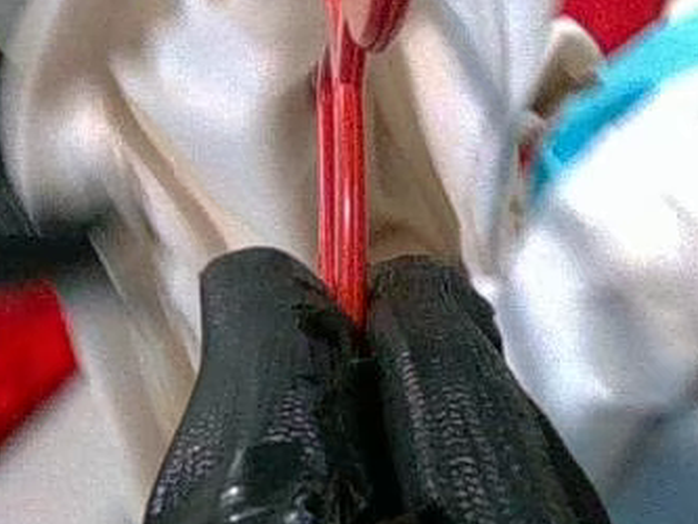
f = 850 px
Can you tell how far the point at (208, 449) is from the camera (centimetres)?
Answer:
About 6.3 cm from the camera.
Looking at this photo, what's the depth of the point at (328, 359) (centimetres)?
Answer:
Approximately 7.2 cm.
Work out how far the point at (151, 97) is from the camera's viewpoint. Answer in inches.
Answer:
The depth is 7.0 in.
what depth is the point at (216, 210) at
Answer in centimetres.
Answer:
I'd say 17.9 cm.
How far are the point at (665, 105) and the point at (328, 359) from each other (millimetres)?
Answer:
It's about 136 mm.
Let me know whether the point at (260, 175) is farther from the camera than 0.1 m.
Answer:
yes
